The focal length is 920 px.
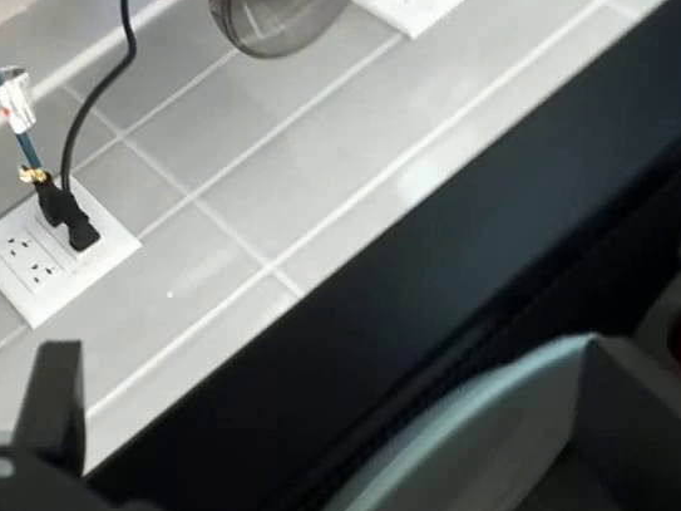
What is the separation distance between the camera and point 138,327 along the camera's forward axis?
733 mm

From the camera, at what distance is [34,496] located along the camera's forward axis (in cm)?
10.4

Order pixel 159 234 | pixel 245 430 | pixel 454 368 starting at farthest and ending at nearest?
1. pixel 159 234
2. pixel 454 368
3. pixel 245 430

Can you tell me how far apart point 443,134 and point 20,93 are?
37.0 centimetres

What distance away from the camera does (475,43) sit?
907 millimetres

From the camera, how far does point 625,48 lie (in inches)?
15.64

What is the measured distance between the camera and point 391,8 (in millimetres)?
930

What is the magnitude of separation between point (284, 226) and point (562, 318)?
41.7cm

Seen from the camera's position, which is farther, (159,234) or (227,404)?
(159,234)

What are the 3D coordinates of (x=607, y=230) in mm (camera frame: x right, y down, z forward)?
(97, -9, 371)

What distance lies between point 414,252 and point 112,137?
55.4 cm

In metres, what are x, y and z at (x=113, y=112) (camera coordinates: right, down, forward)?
(-0.215, -0.137, 0.854)

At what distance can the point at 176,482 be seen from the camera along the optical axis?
30.1 centimetres

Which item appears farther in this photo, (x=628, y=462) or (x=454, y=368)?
(x=454, y=368)

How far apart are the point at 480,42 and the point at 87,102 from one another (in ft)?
1.227

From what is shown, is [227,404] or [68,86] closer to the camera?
[227,404]

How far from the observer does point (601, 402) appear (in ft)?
0.531

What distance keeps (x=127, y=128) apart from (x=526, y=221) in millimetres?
565

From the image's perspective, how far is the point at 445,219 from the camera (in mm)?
356

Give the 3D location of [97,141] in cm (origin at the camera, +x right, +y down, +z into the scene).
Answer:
(-22.6, -10.7, 83.4)

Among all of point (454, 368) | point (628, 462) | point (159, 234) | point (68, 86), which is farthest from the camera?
point (68, 86)

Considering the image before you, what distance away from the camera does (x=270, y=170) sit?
82.1 cm
